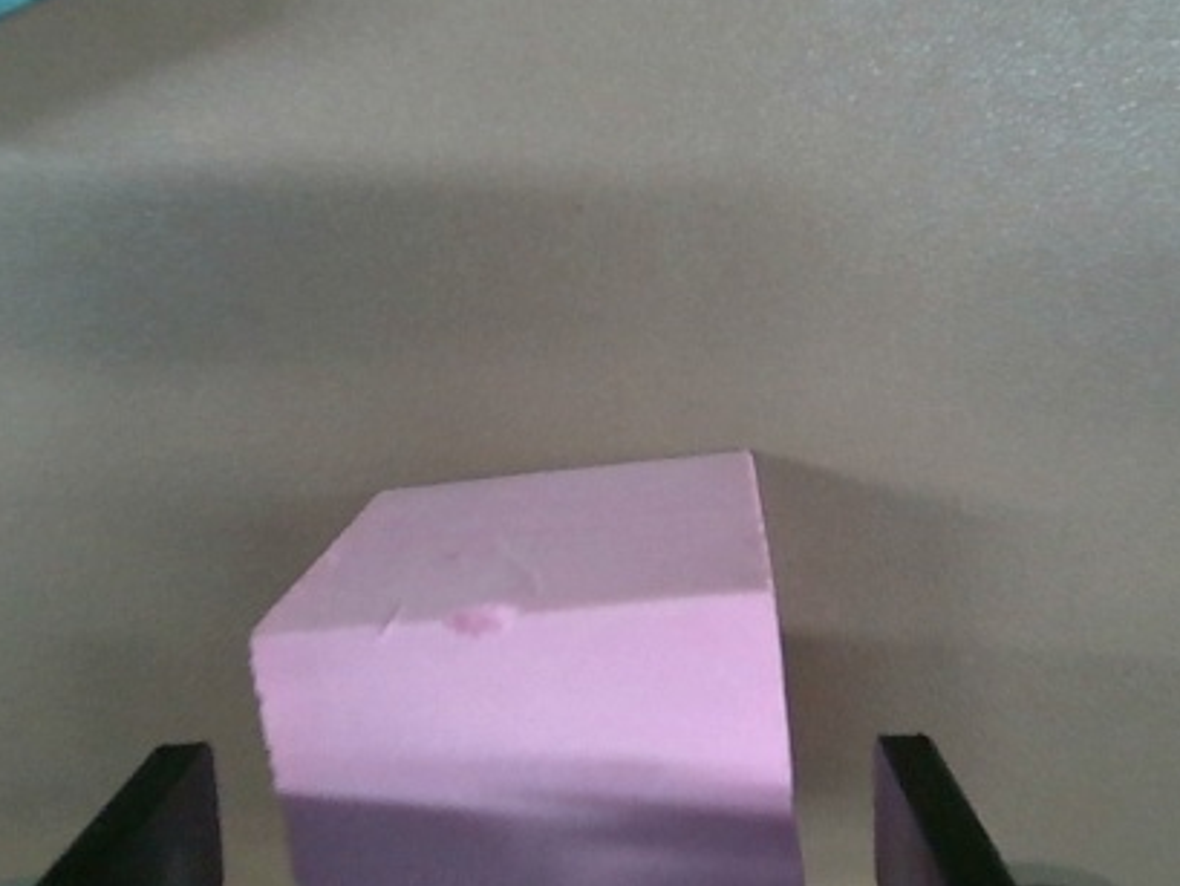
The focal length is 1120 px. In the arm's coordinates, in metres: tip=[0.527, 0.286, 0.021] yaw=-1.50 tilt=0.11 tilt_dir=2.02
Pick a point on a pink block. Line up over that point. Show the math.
Pink block: pixel (535, 806)
Spot straight below the gripper: (550, 754)
Gap right in the picture: about 0.005 m
Gap up in the picture: about 0.016 m (measured in the arm's xy plane; from this camera angle, the point appears below the landing spot)
Picture right, in the arm's axes = (cos(yaw), sin(yaw)) = (cos(-1.50), sin(-1.50)) = (0.071, -0.997)
Picture up, in the arm's axes = (-sin(yaw), cos(yaw)) = (0.997, 0.071)
Move = gap right * picture right + gap up * picture up = 0.005 * (0.071, -0.997) + 0.016 * (0.997, 0.071) = (0.016, -0.004) m
Target = tip + move = (0.527, 0.286) + (0.016, -0.004) = (0.543, 0.282) m
Length of the move = sqrt(0.016^2 + (-0.004)^2) = 0.016 m
Already lined up (within 0.02 m)? 0.016 < 0.02, so yes
